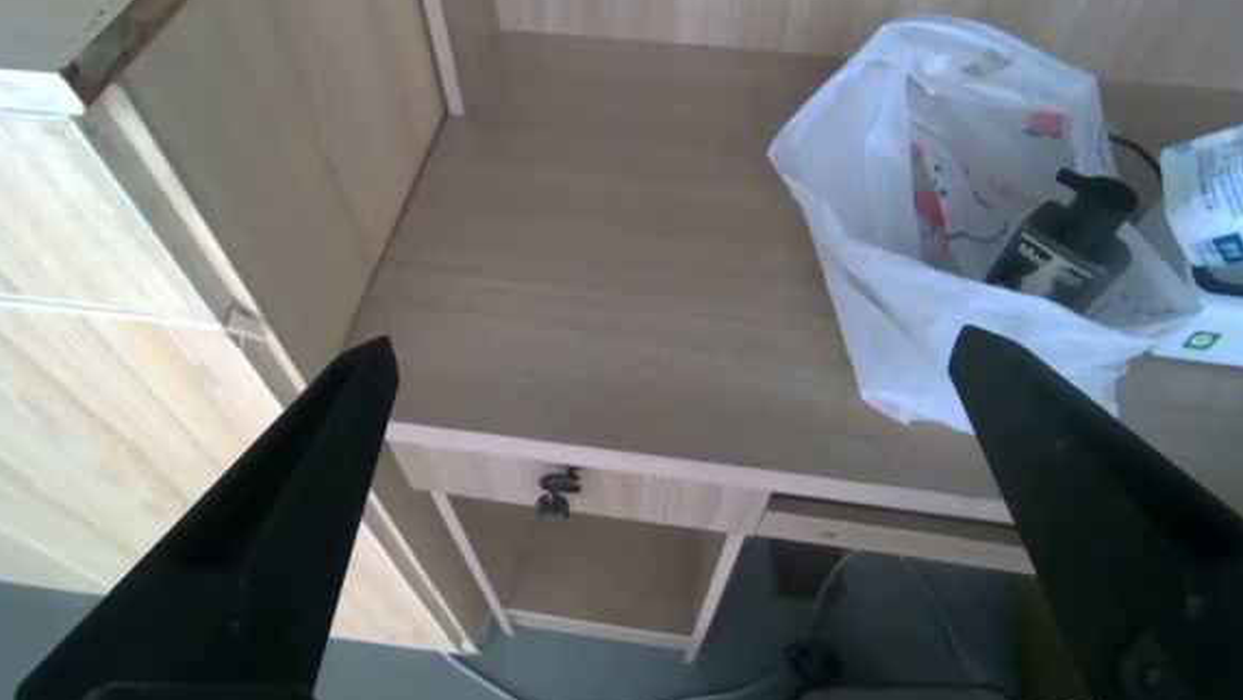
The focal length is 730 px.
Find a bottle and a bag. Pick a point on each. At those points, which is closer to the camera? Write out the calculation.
Bottle: at (1065, 257), depth: about 43.3 cm
Bag: at (920, 153), depth: about 57.9 cm
Compare the depths: 43.3 < 57.9
Answer: bottle
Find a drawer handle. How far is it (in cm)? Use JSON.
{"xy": [557, 483], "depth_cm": 50.1}
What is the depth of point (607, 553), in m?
1.025
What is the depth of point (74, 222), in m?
0.330
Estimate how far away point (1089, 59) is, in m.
0.661
